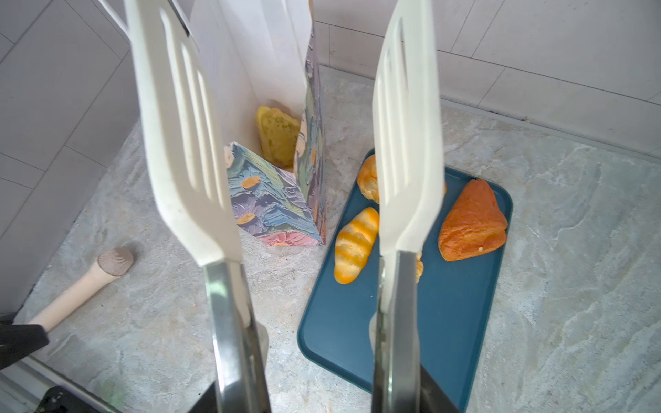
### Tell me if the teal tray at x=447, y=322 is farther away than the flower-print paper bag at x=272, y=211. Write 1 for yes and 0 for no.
1

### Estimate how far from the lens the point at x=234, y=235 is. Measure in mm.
73 millimetres.

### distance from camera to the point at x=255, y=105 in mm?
355 millimetres.

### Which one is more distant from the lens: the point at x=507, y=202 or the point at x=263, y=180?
The point at x=507, y=202.

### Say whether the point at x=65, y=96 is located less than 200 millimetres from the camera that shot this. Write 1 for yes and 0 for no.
0

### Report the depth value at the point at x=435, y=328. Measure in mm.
372 millimetres.

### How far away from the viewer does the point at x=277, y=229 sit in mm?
353 millimetres.

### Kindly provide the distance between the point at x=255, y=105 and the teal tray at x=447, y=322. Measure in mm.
441 millimetres.

